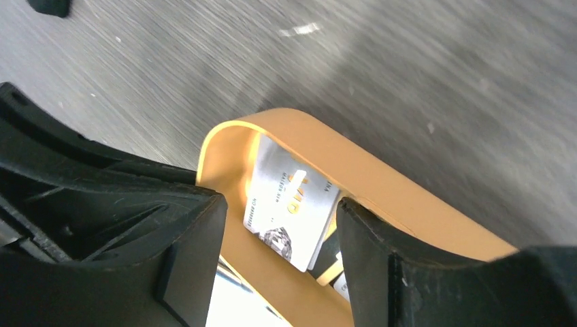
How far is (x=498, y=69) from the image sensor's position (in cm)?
11.8

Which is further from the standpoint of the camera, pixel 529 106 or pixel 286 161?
pixel 286 161

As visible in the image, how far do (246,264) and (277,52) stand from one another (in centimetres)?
12.8

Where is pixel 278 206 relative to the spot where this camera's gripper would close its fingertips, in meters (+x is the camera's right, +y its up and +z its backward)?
(-0.001, -0.005, -0.026)

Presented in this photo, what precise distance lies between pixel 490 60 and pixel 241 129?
0.389ft

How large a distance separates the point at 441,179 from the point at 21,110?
20.2cm

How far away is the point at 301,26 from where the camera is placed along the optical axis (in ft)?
0.501

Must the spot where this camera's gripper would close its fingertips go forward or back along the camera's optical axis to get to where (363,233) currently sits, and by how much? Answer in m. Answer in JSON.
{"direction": "back", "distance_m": 0.047}

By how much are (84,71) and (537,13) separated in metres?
0.322

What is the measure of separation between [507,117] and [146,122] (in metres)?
0.244

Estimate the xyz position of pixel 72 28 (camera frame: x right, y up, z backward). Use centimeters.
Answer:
(-18.6, 12.1, -25.4)

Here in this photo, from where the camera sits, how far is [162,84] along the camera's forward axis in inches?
8.68

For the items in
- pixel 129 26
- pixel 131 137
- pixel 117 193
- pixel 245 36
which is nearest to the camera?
pixel 117 193

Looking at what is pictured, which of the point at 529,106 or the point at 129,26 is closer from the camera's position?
the point at 529,106

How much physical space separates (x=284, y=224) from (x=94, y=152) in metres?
0.111

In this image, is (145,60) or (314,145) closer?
(314,145)

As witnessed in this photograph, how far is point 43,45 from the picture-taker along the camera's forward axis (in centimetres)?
28.7

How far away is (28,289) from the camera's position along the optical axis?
4.1cm

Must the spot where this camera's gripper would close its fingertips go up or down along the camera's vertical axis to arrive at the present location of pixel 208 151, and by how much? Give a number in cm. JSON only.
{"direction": "up", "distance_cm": 2.6}

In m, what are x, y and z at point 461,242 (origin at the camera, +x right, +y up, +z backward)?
(0.071, -0.030, -0.117)

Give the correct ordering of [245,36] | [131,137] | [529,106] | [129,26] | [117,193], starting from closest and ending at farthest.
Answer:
[529,106] < [117,193] < [245,36] < [129,26] < [131,137]

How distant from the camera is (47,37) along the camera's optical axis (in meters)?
0.279

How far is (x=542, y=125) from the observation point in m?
0.117

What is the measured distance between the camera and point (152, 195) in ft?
0.499

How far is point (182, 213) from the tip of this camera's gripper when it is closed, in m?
0.058

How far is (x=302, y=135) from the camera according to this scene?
5.55 inches

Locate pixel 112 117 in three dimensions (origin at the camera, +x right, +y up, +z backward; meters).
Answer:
(-0.159, 0.046, -0.269)
